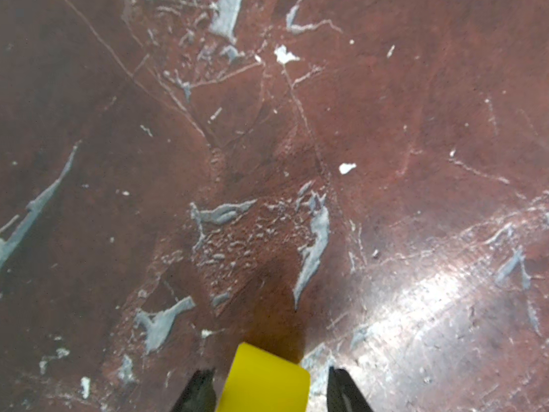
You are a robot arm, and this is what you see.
real distance the surface at (x=444, y=207) to the surface at (x=437, y=118) (centimetres): 2.8
real distance the surface at (x=84, y=186) to the surface at (x=455, y=224) (centimetres): 13.0
real distance the surface at (x=170, y=96) to the surface at (x=440, y=408) (centimetres): 14.0
